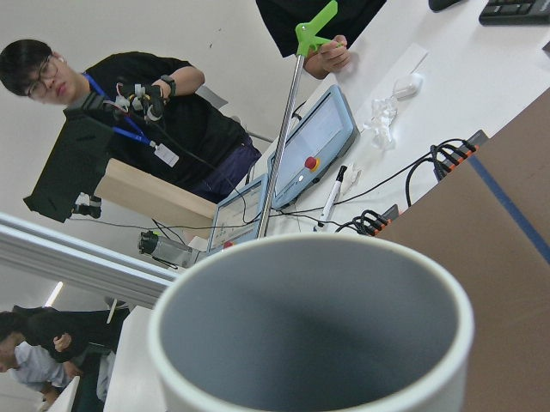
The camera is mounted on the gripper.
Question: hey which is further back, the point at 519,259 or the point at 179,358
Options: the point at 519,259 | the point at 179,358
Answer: the point at 519,259

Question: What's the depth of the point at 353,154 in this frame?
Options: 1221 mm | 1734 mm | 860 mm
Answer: 860 mm

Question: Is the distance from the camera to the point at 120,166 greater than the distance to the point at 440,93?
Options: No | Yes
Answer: Yes

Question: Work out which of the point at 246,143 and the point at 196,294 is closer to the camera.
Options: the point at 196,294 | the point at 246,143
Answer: the point at 196,294

